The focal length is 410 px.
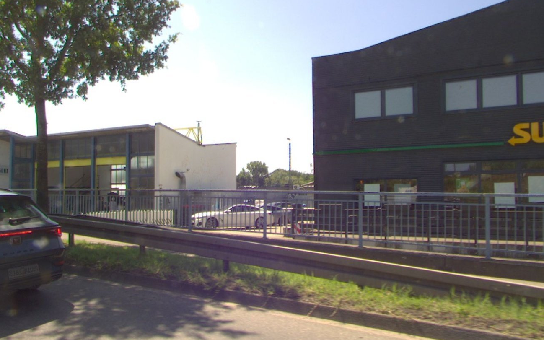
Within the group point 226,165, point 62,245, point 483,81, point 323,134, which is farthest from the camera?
point 226,165

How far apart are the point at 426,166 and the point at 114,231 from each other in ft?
39.6

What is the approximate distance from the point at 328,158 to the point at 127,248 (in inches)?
418

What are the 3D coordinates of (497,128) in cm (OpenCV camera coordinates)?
(779, -138, 1483)

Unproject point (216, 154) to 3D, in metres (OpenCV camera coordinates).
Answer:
(-4.42, -1.14, 32.67)

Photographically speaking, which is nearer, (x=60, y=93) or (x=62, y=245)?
(x=62, y=245)

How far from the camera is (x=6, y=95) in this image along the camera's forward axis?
32.1ft

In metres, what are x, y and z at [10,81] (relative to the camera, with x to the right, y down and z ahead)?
(-6.59, -2.13, 10.02)

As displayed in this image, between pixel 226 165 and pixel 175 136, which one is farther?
pixel 226 165

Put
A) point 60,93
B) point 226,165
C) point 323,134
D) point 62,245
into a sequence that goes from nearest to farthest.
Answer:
point 62,245 < point 60,93 < point 323,134 < point 226,165

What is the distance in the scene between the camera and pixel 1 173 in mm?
30114

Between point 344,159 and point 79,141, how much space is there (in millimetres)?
20545

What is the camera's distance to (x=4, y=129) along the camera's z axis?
1108 inches

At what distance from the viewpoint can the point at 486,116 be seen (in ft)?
49.2

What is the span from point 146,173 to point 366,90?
15.6 metres

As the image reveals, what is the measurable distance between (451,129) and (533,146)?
258cm

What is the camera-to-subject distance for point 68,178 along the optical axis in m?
34.8

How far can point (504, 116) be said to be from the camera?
14.8 metres

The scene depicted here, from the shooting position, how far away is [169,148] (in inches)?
1057

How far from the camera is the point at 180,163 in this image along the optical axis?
27.9 m

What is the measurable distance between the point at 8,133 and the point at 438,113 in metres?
28.3

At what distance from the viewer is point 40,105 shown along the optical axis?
8.89m

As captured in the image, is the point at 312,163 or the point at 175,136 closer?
the point at 312,163
